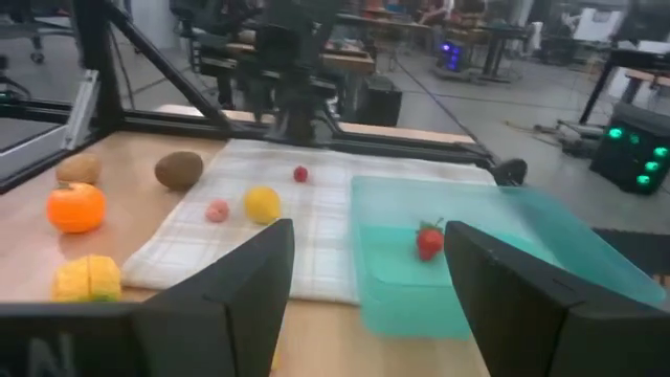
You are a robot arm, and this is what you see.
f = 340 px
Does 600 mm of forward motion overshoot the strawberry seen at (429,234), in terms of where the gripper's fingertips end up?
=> yes
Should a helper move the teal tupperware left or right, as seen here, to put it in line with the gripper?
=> left
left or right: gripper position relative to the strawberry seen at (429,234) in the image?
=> left
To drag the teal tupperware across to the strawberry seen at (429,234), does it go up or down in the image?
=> up
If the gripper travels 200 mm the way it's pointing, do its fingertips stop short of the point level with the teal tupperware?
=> no
